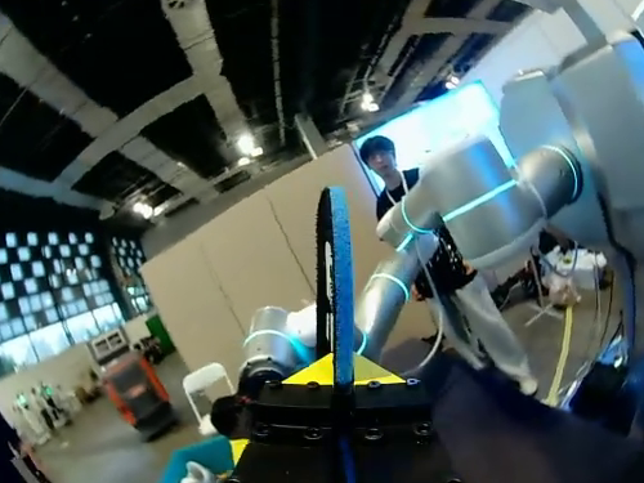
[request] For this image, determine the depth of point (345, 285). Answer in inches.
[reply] Roughly 3.5 in.
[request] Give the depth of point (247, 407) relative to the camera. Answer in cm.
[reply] Roughly 28.5 cm.
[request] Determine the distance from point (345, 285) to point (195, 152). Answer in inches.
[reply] Roughly 315.1 in.
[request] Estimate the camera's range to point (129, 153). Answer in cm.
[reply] Roughly 531.5 cm.
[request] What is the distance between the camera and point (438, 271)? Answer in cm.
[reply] Roughly 130.0 cm.
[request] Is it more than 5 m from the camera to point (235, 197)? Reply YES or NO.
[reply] YES.
